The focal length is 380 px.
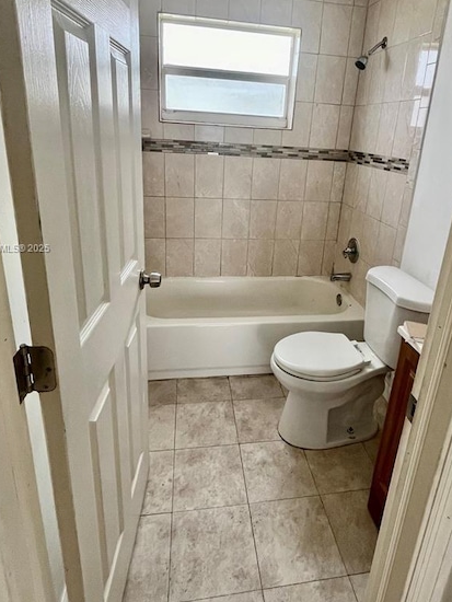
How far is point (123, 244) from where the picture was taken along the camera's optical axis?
102 cm

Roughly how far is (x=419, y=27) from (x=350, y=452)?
2029 millimetres

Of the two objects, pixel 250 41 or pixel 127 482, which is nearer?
pixel 127 482

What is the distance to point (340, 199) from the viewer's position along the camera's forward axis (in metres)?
2.53

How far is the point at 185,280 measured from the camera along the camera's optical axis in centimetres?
267

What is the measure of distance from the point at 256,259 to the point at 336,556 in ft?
5.68

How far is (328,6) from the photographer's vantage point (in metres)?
2.02

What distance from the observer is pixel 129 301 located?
1120 millimetres

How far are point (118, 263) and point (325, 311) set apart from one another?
195 centimetres

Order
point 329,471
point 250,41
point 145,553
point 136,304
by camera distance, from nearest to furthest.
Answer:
1. point 136,304
2. point 145,553
3. point 329,471
4. point 250,41

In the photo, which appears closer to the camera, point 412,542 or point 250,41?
point 412,542

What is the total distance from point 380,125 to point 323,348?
1303mm

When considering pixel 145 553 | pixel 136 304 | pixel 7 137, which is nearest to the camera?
pixel 7 137

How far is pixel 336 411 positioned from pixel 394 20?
2.04 metres

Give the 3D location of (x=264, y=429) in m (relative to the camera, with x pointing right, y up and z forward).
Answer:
(0.20, -0.61, 1.95)

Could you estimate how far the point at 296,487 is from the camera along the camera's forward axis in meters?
1.66

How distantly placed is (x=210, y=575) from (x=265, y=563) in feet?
0.61

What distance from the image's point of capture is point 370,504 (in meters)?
1.53

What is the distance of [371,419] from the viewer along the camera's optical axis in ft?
6.26

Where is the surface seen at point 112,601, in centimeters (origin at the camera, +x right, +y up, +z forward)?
(-29, -78, 116)

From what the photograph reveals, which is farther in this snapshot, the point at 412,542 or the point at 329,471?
the point at 329,471

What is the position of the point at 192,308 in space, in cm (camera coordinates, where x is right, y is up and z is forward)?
(-22, -2, 273)

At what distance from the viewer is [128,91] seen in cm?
97
